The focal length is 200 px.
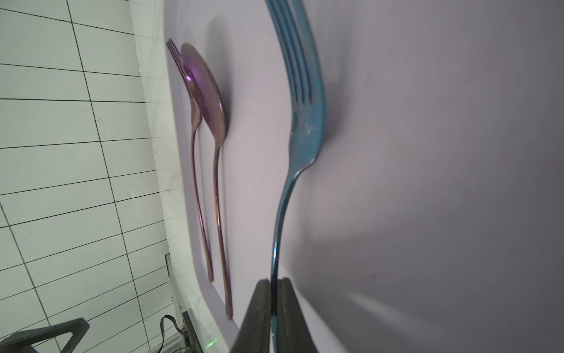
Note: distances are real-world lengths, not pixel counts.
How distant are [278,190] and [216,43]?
0.089 metres

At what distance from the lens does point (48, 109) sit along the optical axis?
37.6 centimetres

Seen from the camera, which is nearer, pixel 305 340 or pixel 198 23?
pixel 305 340

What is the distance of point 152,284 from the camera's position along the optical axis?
57.5 cm

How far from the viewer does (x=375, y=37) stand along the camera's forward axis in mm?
50

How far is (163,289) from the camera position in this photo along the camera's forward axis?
0.599 metres

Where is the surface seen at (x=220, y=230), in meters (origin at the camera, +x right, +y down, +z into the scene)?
(-0.045, 0.041, 0.160)

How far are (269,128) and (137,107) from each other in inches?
20.11

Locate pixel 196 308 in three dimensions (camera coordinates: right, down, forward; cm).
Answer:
(-14.3, 22.0, 35.4)

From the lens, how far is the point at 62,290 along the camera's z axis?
0.442m

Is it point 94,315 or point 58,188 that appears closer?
point 58,188

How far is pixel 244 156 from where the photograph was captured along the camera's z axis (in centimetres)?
11.3

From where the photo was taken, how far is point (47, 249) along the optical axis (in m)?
0.413

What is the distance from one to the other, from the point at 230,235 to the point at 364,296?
10.8 centimetres

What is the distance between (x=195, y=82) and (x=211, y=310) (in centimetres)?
20.4

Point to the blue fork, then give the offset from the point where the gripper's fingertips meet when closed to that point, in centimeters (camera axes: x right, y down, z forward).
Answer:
[302, 128], offset (0.9, -6.6, -2.5)

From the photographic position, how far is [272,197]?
100mm

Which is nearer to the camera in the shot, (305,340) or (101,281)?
(305,340)
